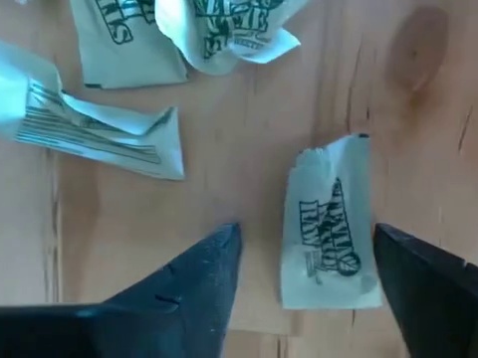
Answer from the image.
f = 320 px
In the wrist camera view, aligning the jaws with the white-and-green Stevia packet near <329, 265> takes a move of 0.006 m right and 0.010 m down.
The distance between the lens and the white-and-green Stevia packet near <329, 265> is 0.109 m.
